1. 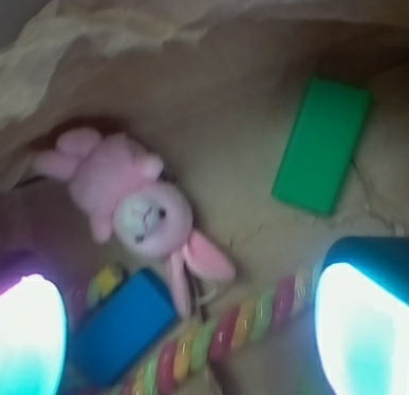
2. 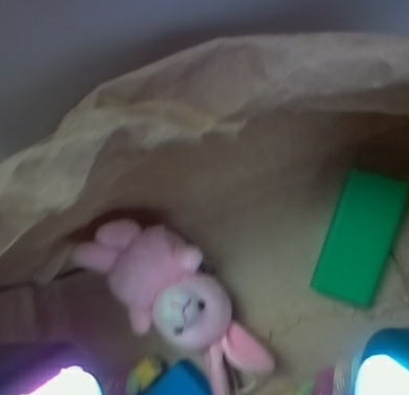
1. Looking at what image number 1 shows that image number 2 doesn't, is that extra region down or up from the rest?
Down.
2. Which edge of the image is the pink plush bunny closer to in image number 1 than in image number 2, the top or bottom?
Top.
